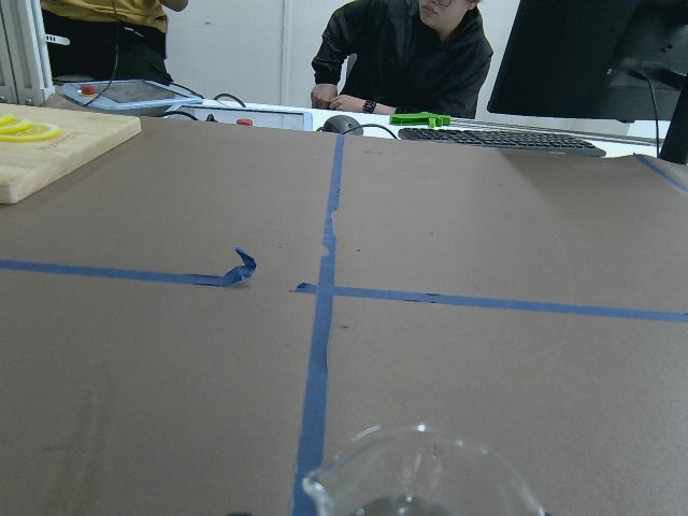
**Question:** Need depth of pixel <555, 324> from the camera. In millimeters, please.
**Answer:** 295 mm

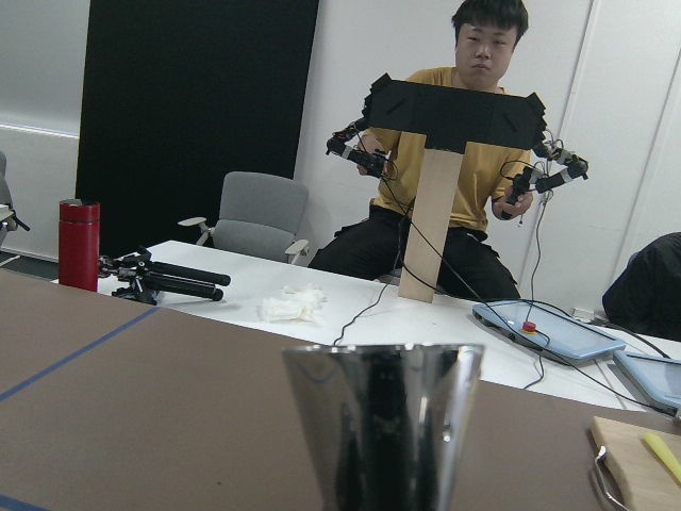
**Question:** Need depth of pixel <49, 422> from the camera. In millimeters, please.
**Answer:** 487 mm

